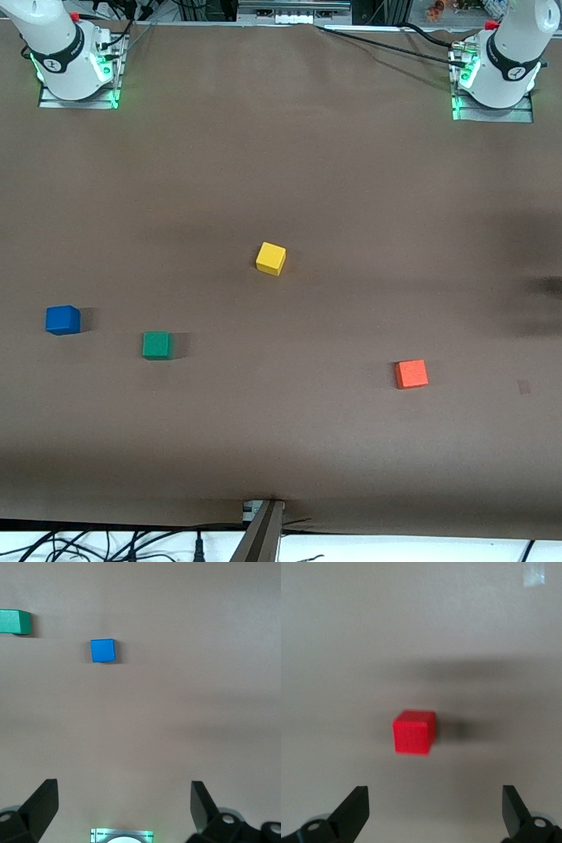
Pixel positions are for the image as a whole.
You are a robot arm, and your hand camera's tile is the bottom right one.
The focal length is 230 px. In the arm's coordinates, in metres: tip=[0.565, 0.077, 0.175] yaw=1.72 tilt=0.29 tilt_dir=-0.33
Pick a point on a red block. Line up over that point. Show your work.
Red block: at (414, 731)
Spot straight below the gripper: (459, 705)
Offset right in the picture ≈ -0.054 m
Offset up in the picture ≈ -0.019 m
Picture right, in the arm's axes = (cos(yaw), sin(yaw)) = (cos(1.72), sin(1.72)) = (-0.149, 0.989)
Picture up, in the arm's axes = (-sin(yaw), cos(yaw)) = (-0.989, -0.149)
Move = offset right × picture right + offset up × picture up = -0.054 × (-0.149, 0.989) + (-0.019) × (-0.989, -0.149) = (0.027, -0.051) m
New position = tip + move = (0.565, 0.077) + (0.027, -0.051) = (0.592, 0.026) m
Length of the move = √(0.027² + (-0.051)²) = 0.058 m
Lined up already (within 0.02 m)? 0.058 ≥ 0.02, so no
